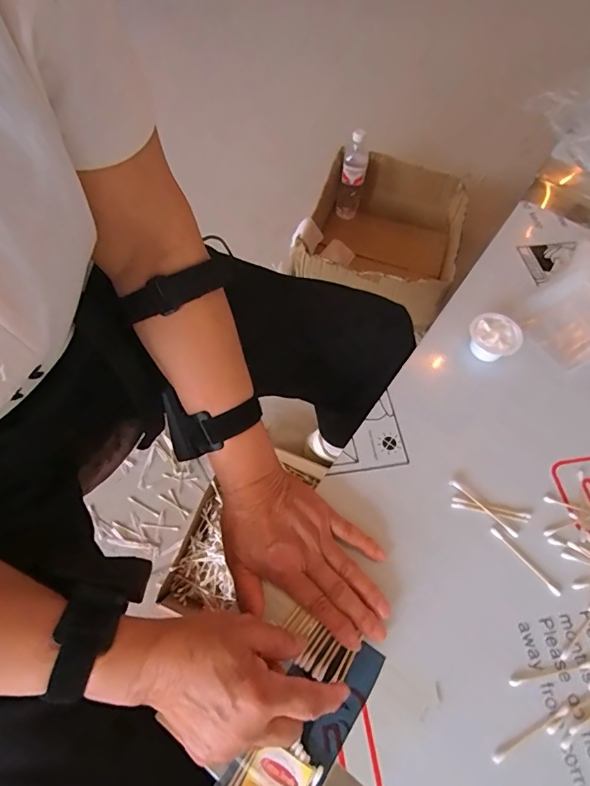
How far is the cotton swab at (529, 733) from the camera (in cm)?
32.3
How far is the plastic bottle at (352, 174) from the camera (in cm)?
115.4
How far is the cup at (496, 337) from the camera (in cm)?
47.6
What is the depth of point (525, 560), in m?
0.379
